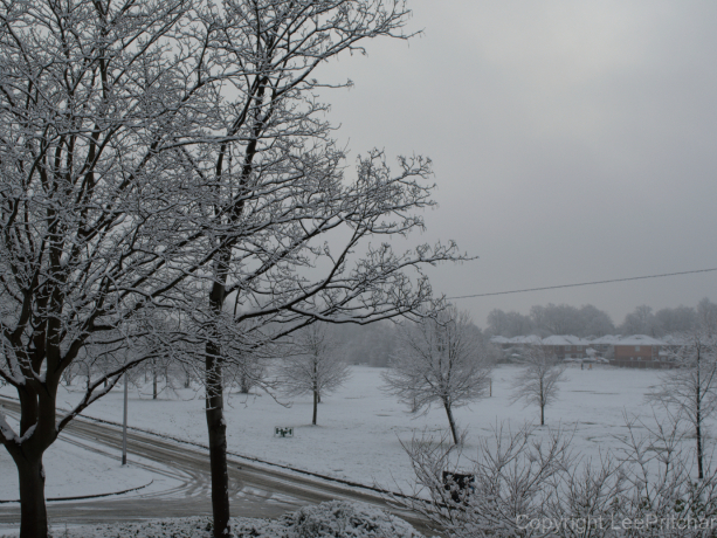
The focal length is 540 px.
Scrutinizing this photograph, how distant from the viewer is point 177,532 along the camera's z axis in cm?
691

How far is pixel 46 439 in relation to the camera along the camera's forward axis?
5.66 metres

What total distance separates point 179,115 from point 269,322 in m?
2.74

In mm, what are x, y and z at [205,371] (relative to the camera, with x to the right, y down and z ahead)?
(-1769, 1179, 6101)

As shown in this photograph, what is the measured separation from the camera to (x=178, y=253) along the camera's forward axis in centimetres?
509

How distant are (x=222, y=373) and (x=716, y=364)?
2548cm

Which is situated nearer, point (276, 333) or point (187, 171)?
point (187, 171)

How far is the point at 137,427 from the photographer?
27.3 metres

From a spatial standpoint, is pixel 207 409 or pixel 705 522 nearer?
pixel 705 522

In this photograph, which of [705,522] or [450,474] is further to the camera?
[450,474]

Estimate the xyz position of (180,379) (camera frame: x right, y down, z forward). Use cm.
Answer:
(-1642, 1019, 4865)

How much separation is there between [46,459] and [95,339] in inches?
496

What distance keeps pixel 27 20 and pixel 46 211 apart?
2037 millimetres

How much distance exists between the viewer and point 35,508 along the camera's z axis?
18.2ft

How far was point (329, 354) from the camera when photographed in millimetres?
36081

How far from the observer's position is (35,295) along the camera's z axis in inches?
211

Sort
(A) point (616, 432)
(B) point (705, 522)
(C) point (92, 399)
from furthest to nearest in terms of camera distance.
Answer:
(A) point (616, 432) > (C) point (92, 399) > (B) point (705, 522)

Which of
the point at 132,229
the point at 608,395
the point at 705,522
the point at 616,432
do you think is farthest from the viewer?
the point at 608,395

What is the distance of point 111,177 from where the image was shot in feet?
18.0

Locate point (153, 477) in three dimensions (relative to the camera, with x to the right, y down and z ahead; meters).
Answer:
(-6.31, 6.43, 16.19)

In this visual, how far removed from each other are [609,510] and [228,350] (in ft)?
13.4

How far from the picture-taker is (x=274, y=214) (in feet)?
19.3

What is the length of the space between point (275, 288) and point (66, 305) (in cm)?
237
